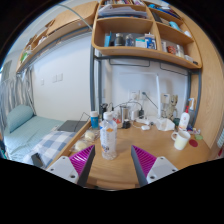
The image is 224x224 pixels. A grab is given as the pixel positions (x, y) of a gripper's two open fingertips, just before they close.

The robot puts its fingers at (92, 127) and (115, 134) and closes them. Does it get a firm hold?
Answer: No

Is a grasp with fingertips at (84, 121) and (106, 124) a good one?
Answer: No

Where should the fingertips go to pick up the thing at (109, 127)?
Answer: [[96, 121], [119, 124]]

